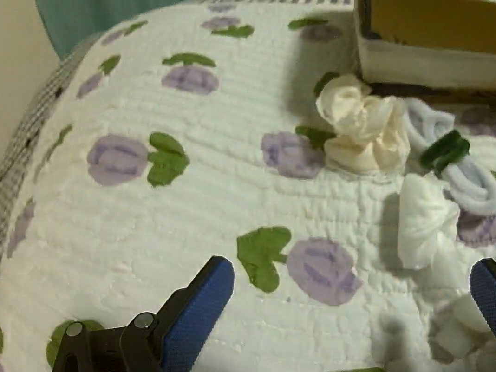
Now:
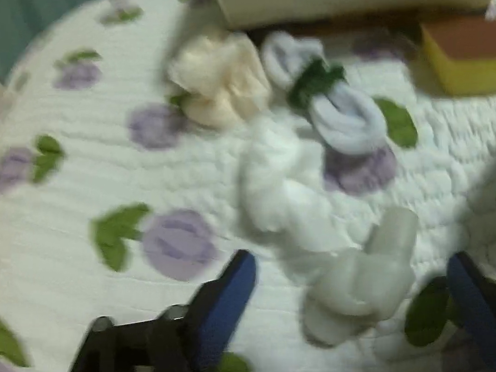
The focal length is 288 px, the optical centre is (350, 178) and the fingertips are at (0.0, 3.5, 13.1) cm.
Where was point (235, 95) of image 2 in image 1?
[378, 146]
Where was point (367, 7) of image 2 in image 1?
[481, 87]
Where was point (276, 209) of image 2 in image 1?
[427, 253]
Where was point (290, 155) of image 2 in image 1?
[443, 212]
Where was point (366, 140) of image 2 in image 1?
[488, 206]
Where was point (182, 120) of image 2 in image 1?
[319, 155]
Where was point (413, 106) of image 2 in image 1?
out of view
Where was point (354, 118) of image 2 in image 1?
[479, 186]
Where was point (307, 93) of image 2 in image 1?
[444, 159]
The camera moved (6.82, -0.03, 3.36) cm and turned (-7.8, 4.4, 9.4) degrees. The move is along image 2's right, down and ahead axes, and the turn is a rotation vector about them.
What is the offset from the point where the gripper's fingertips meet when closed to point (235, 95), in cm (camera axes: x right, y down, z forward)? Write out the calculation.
In image 1: (378, 146)
Lens distortion: too large to triangulate
Depth ≈ 15.8 cm
Right of the camera ≈ -6.9 cm
Down from the camera ≈ -5.0 cm
From the fingertips = (right, down, depth) − fingertips = (-6.9, -5.0, 15.8) − (0.0, 3.5, 13.1) = (-6.9, -8.5, 2.7) cm
Between the fingers? no
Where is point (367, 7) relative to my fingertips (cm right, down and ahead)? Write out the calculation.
In image 1: (481, 87)
Lens distortion: too large to triangulate
Depth ≈ 18.5 cm
Right of the camera ≈ 1.2 cm
Down from the camera ≈ -12.6 cm
From the fingertips = (right, down, depth) − fingertips = (1.2, -12.6, 18.5) − (0.0, 3.5, 13.1) = (1.2, -16.1, 5.4) cm
Between the fingers? no
